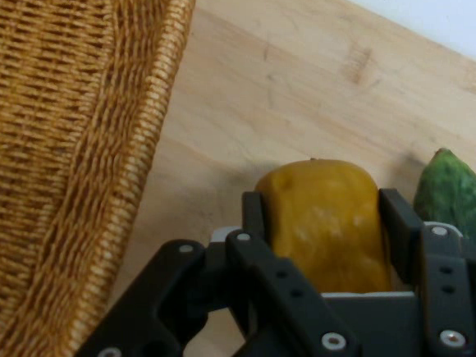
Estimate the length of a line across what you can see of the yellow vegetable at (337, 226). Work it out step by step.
True span ≈ 4.0 cm
Endpoints: (270, 237), (380, 220)
Span in the image = √((380 - 270)² + (237 - 220)²) = 111 px
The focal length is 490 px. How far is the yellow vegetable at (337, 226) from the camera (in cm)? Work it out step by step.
Depth = focal length · true span / span in the image = 490 · 4.0 / 111 = 17.7 cm
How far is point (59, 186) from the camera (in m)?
0.234
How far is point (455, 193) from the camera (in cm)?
21.2
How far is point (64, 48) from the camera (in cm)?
25.6
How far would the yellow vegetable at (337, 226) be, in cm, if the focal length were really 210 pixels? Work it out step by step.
Depth = focal length · true span / span in the image = 210 · 4.0 / 111 = 7.6 cm
